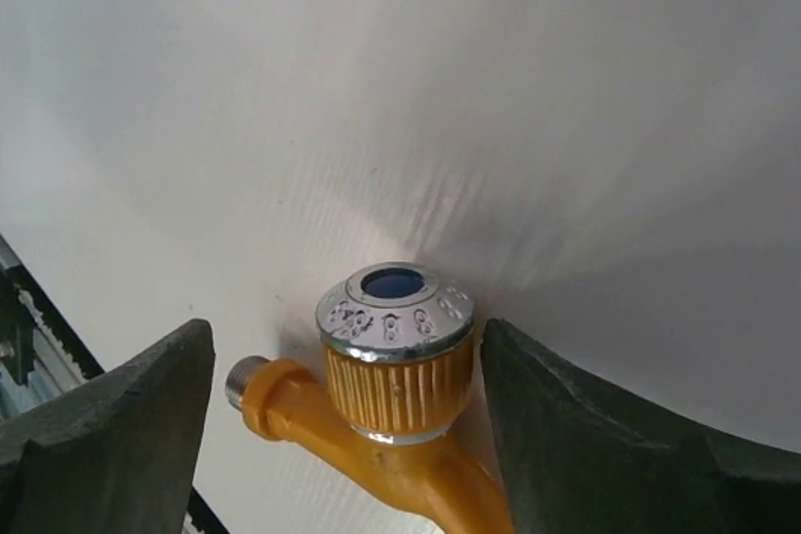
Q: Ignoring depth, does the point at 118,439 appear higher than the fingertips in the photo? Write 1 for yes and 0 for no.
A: 0
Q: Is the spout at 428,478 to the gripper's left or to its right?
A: right
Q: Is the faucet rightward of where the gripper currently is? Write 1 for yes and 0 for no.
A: 1
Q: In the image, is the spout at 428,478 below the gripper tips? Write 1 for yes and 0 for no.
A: 1
